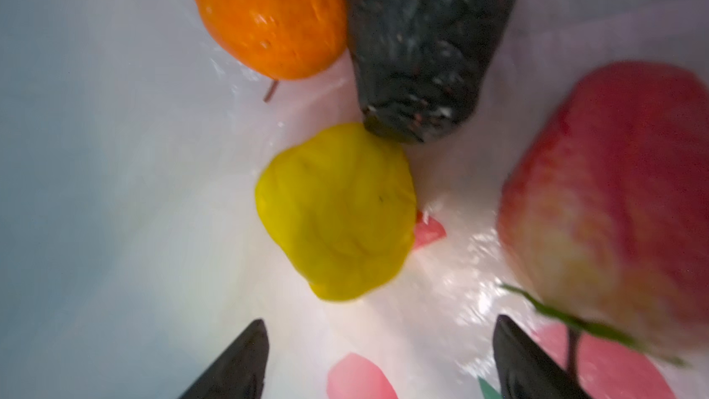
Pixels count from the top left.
what move, relative to the hand itself, reaches the yellow lemon
Roughly is fine.
0.01 m left, 0.03 m up and 0.03 m forward.

